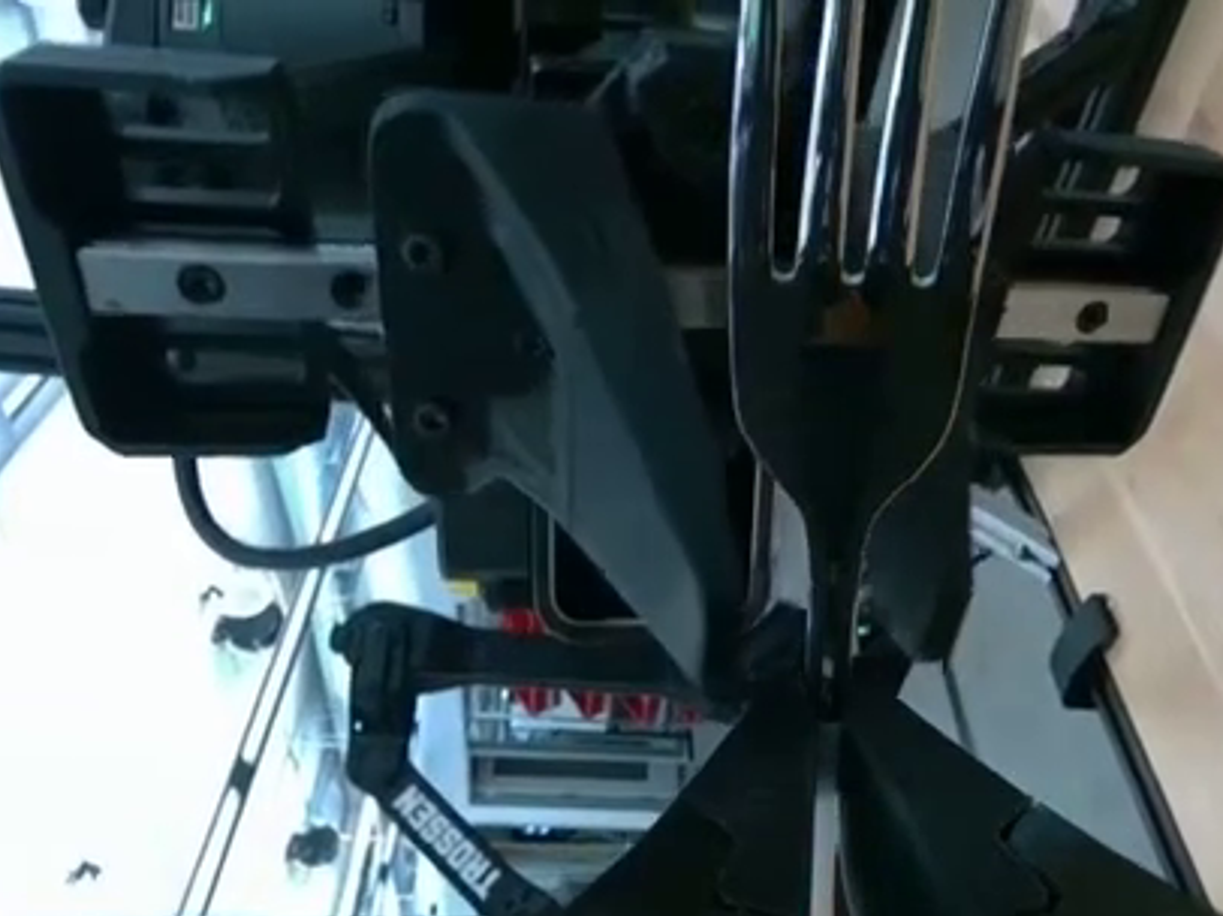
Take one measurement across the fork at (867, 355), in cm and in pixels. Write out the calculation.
Real size: about 2.3 cm
Opposite edges: (734, 346), (966, 362)
Size in pixels = sqrt((966 - 734)^2 + (362 - 346)^2) = 233 px
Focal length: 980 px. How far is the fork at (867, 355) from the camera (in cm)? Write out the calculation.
Depth = focal length * real size / size in pixels = 980 * 2.3 / 233 = 9.7 cm
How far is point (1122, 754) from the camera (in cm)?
44.3
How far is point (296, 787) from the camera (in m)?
4.030
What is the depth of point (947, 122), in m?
0.095
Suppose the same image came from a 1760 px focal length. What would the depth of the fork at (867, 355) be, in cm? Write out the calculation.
Depth = focal length * real size / size in pixels = 1760 * 2.3 / 233 = 17.4 cm
